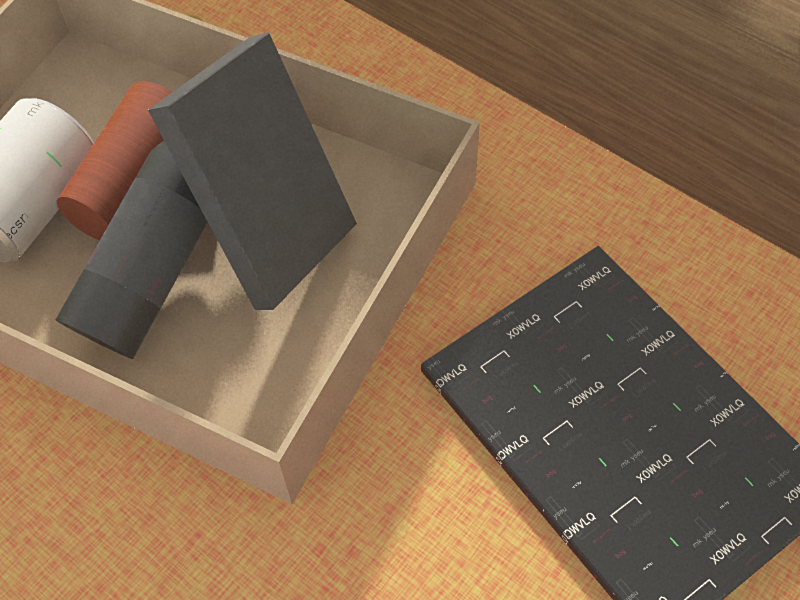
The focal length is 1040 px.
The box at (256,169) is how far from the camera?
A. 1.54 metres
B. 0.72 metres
B
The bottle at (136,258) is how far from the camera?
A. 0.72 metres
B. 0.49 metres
A
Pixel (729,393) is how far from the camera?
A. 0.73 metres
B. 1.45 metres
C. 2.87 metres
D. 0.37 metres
A
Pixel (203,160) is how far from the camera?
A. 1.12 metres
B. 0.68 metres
B
